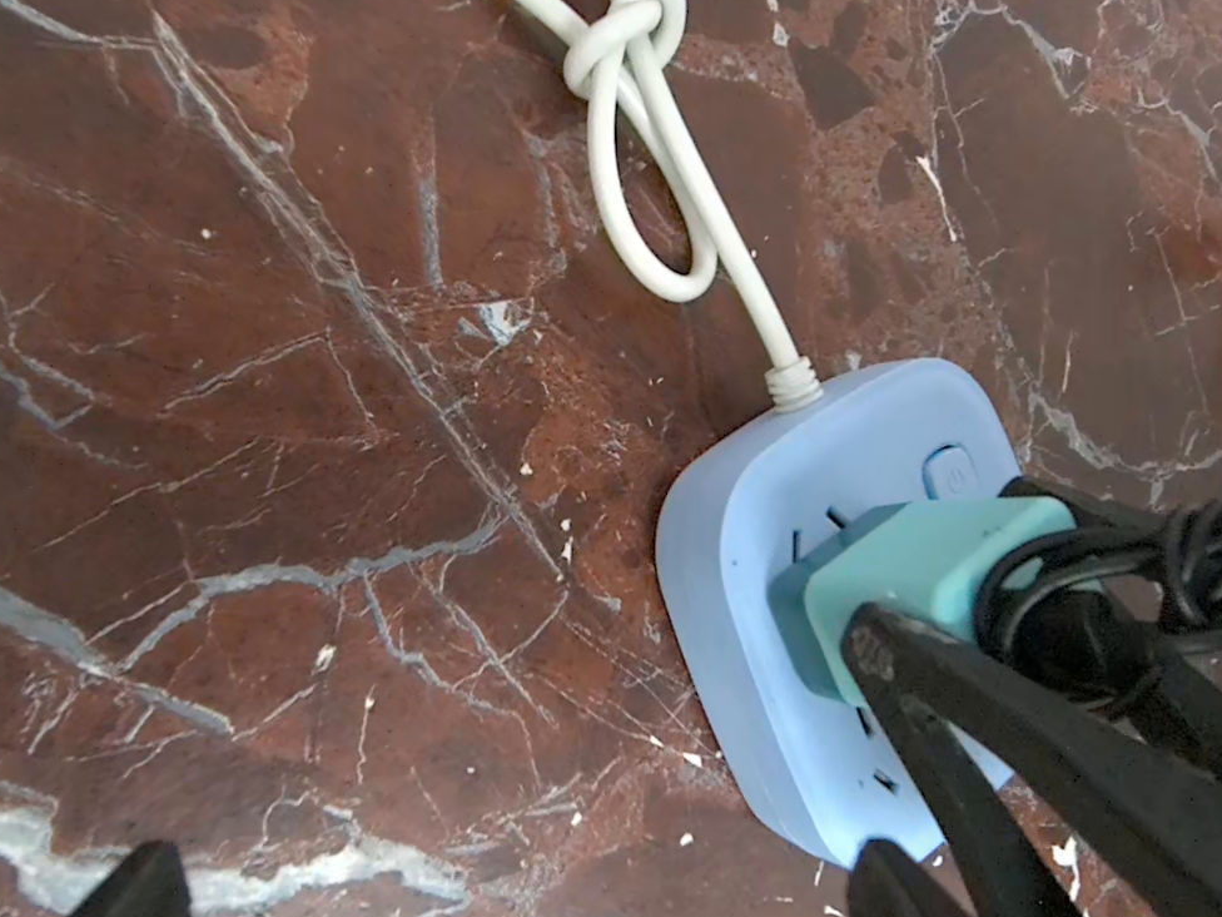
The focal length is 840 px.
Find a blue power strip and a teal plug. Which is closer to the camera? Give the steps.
Blue power strip: pixel (724, 550), depth ~ 18.1 cm
Teal plug: pixel (904, 550), depth ~ 16.0 cm
Comparison: 16.0 < 18.1
Answer: teal plug
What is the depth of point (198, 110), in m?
0.172
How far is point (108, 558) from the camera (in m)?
0.157
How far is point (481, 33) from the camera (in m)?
0.200
